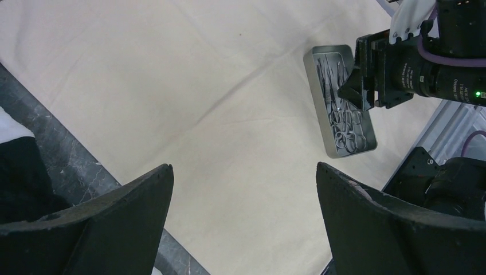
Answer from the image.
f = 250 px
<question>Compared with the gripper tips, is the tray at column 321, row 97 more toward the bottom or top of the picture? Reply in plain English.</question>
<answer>The tray at column 321, row 97 is closer to the top edge than the gripper tips.</answer>
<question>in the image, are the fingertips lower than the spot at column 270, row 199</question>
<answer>No.</answer>
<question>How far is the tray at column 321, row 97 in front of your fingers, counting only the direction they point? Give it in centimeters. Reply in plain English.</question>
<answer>For the fingertips to be even with the tray, the arm must advance 25.7cm.</answer>
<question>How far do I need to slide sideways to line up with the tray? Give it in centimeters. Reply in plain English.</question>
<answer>The left-right offset of the tray with respect to the end effector is 13.7cm to the right.</answer>
